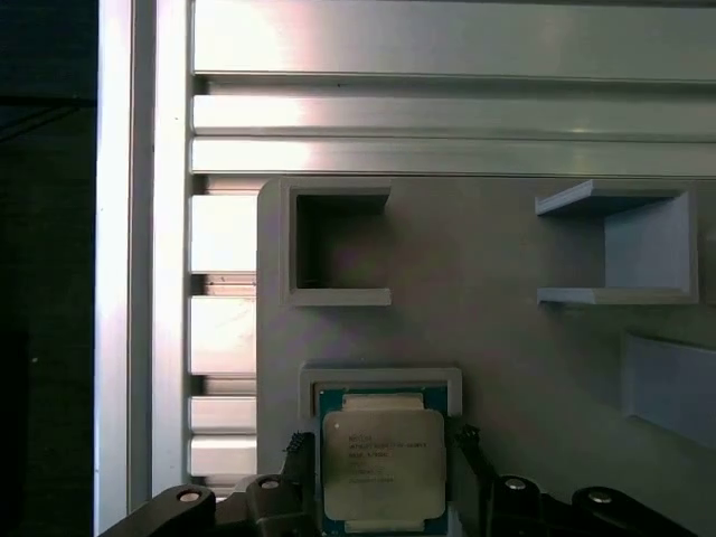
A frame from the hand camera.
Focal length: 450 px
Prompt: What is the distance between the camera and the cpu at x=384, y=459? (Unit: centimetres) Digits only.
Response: 14.8

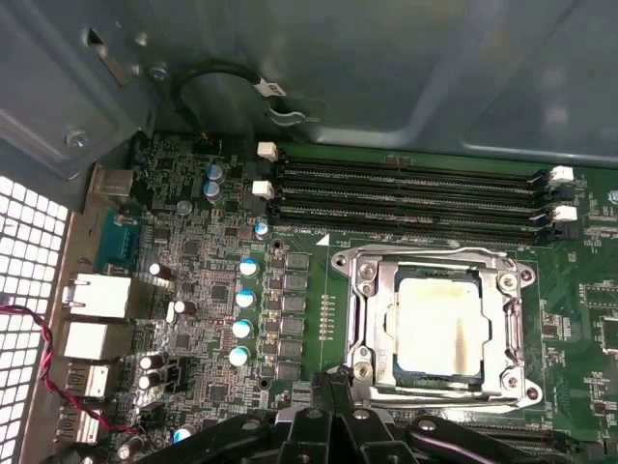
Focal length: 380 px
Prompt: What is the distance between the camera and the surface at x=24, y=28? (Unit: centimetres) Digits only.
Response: 9.7

